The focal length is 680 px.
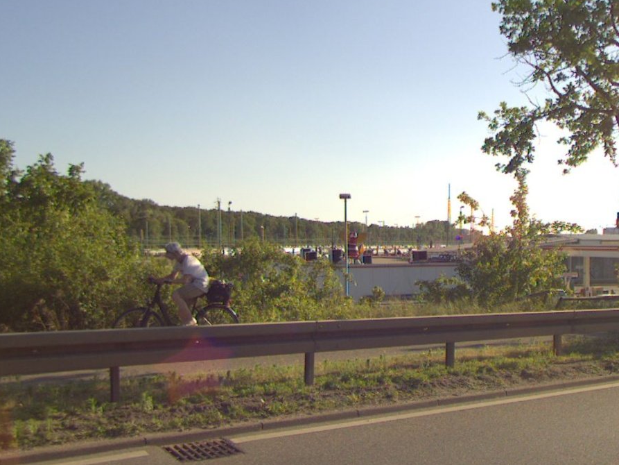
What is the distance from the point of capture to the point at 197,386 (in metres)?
6.64

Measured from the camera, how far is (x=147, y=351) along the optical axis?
19.4 ft

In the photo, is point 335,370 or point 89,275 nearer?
point 335,370

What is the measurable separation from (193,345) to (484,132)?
25.0 ft

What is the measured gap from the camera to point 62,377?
782 centimetres

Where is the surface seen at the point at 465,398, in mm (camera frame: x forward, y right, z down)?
(7009, 1656, 1685)

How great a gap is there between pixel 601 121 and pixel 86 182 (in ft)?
30.5

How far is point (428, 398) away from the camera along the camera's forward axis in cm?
687

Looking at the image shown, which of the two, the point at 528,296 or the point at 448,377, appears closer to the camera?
the point at 448,377

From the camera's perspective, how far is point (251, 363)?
8260 millimetres

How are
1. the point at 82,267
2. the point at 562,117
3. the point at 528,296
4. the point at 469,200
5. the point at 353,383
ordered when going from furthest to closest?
the point at 469,200 → the point at 528,296 → the point at 562,117 → the point at 82,267 → the point at 353,383

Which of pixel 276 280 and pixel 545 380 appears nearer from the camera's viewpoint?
pixel 545 380

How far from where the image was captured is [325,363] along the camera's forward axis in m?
8.58

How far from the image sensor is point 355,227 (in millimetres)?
40516

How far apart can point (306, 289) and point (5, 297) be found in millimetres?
6211

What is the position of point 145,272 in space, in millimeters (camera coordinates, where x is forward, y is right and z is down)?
(10698, -2463, 593)

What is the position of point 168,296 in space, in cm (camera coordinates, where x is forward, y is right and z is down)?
(929, -186, 82)

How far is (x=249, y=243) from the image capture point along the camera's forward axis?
39.6 ft

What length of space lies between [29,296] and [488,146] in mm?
7813

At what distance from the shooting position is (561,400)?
6.96 metres

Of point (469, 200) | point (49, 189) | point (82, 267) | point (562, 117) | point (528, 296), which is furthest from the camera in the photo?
point (469, 200)

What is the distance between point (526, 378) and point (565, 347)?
2694 millimetres

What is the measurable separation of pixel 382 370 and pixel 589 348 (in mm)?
4015
